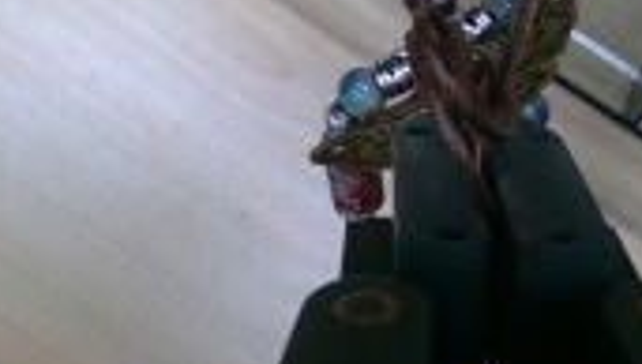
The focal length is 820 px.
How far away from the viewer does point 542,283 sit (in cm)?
7.7

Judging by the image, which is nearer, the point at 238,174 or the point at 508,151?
the point at 508,151

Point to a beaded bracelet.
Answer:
(452, 84)

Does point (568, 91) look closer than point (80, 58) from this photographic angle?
Yes

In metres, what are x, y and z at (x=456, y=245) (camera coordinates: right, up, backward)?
(0.013, -0.006, -0.079)

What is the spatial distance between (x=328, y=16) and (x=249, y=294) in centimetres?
7.9

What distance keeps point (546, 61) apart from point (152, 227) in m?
0.139

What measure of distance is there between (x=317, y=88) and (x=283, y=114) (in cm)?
1.2

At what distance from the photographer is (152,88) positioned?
8.95 inches

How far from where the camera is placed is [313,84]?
21.9 cm

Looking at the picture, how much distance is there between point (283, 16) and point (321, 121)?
3.0cm

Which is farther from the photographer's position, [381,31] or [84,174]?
[84,174]

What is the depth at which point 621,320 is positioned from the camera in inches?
2.73

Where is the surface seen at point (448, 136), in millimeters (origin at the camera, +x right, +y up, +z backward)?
(17, 6, -105)

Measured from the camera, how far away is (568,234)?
79 millimetres

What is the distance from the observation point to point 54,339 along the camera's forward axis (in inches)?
9.63

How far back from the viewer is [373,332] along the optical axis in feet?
0.230

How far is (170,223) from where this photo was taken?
0.233m
